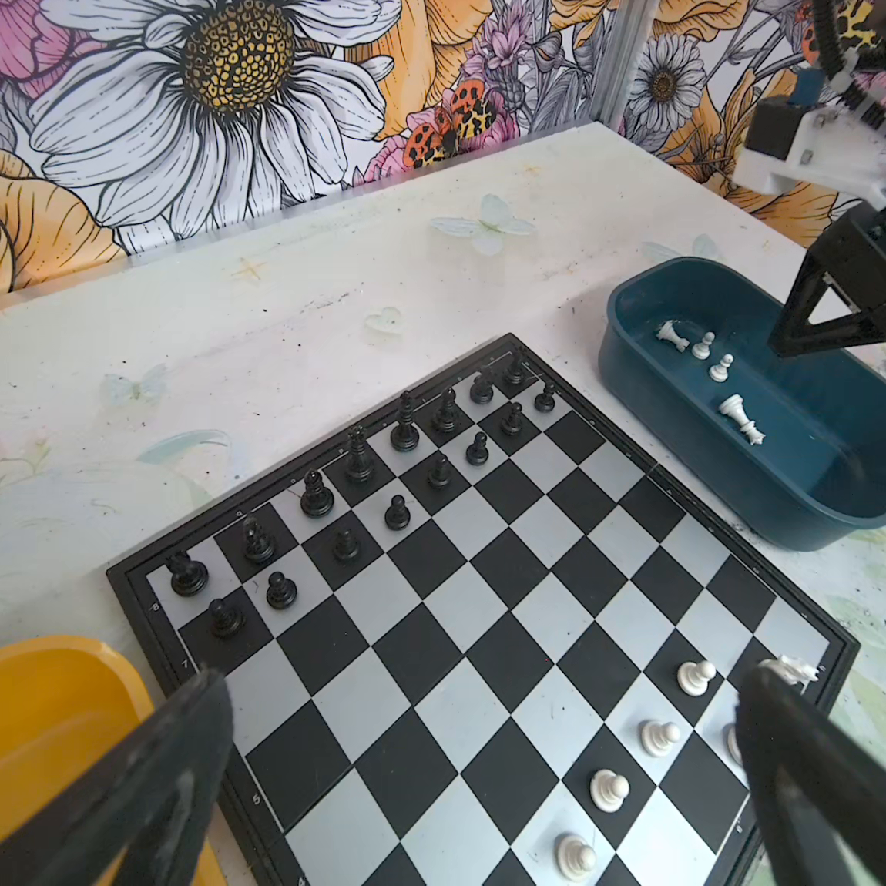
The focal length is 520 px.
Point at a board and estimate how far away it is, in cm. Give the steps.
Pixel: (461, 669)
Endpoints: (234, 830), (742, 538)
Apparent size = sqrt((742 - 234)^2 + (830 - 538)^2) = 586 px
Physical size: about 32.9 cm
Distance from the camera = focal length * physical size / apparent size = 520 * 32.9 / 586 = 29.2 cm
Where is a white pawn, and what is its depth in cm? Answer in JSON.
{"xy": [693, 676], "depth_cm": 29.4}
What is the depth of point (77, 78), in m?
0.389
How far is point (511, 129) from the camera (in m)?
0.750
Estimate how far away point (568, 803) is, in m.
0.254
